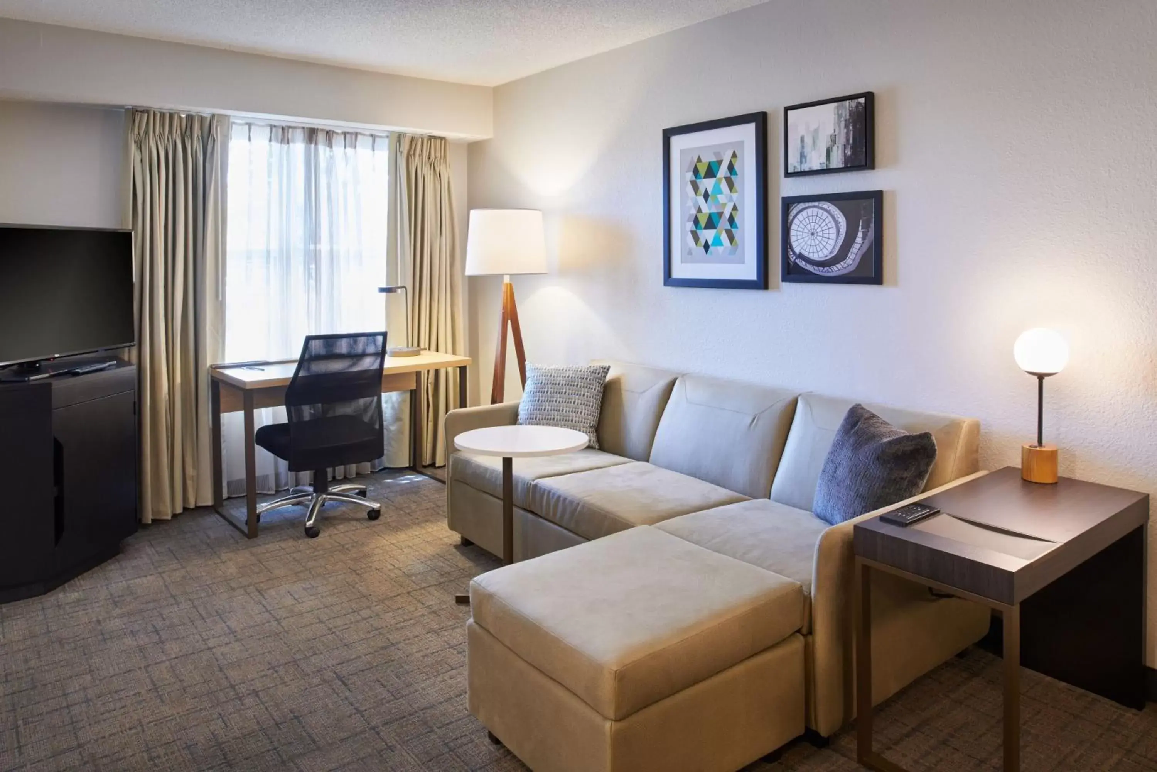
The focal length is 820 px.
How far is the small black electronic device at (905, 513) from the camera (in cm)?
225.6
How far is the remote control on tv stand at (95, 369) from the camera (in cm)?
373.0
